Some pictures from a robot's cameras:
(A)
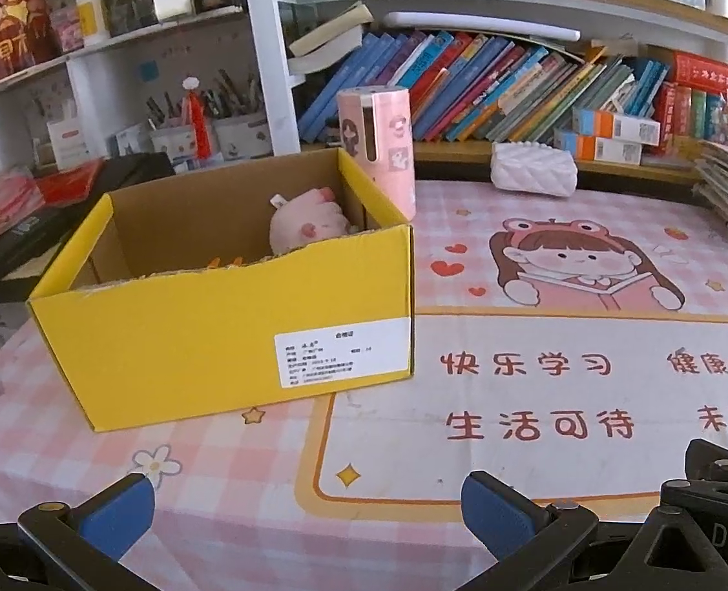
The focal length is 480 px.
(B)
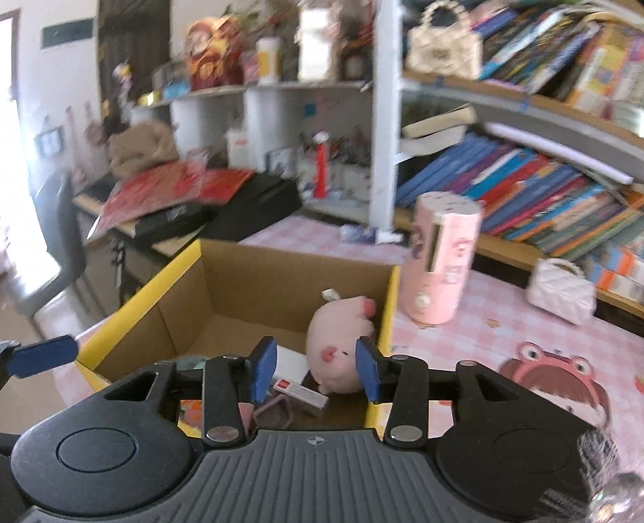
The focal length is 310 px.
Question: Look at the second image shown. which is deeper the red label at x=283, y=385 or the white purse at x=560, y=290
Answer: The white purse

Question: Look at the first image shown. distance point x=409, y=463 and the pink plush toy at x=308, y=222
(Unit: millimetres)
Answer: 221mm

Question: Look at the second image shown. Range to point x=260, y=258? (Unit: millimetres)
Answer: 348mm

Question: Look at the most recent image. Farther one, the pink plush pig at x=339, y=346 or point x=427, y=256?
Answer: Point x=427, y=256

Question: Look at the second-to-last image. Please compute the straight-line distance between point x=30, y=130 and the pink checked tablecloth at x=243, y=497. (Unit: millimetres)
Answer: 1264mm

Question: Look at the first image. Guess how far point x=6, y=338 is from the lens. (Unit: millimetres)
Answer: 1087mm

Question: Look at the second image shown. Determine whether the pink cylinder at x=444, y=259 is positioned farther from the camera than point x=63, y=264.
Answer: Nope

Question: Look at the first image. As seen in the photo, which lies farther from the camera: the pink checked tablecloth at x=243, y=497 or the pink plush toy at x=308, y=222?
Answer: The pink plush toy

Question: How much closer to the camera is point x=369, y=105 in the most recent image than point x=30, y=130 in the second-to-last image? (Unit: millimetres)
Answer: 234mm

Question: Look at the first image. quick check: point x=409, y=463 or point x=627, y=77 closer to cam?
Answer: Point x=409, y=463

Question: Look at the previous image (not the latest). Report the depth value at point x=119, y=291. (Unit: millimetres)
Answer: 254mm

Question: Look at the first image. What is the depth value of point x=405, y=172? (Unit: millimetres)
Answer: 548mm

